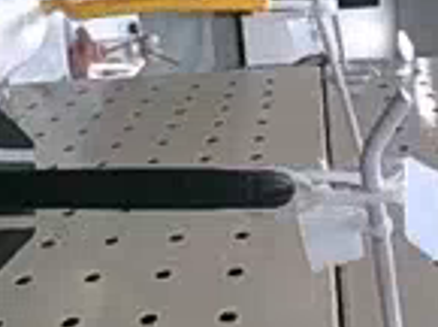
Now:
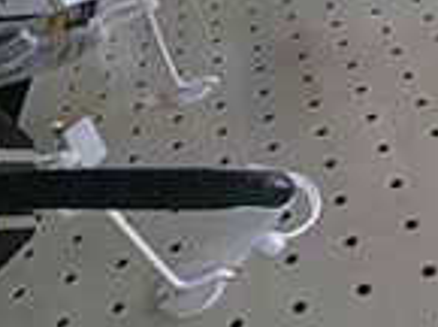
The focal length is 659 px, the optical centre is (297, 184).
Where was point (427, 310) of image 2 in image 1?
out of view
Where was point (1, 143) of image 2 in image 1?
on the gripper
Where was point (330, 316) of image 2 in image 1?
out of view
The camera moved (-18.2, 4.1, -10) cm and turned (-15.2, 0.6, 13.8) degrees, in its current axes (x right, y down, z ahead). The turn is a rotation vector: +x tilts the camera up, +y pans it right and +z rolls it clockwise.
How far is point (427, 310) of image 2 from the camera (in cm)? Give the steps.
Match in image 1: out of view, so can't triangulate
Depth by eye ≈ 27.2 cm
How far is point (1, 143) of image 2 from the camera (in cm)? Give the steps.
Match in image 1: it moves with the camera, so can't triangulate
Depth by eye ≈ 14.1 cm
